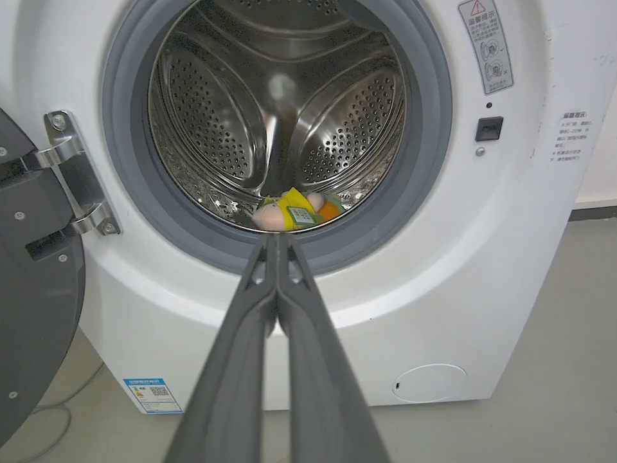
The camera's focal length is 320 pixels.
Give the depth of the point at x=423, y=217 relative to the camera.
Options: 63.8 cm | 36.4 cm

36.4 cm

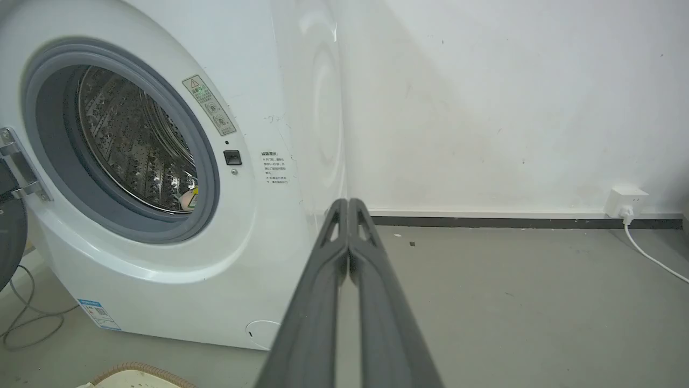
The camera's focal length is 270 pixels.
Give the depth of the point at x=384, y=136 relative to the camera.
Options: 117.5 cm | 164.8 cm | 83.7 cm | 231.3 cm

83.7 cm

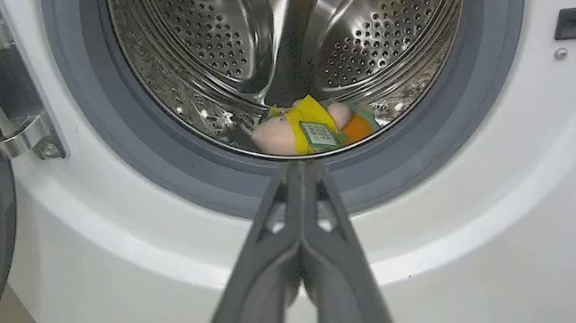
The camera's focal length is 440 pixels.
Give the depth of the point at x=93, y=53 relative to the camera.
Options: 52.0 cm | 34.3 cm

34.3 cm

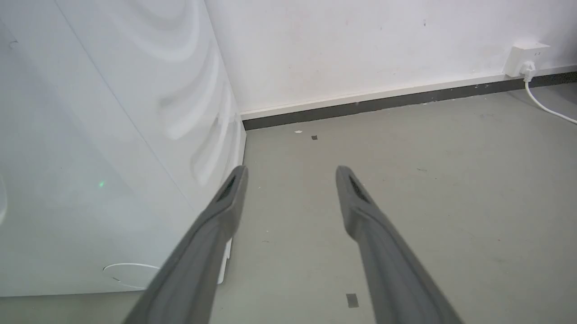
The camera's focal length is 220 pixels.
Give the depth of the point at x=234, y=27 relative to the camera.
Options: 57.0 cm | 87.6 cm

57.0 cm

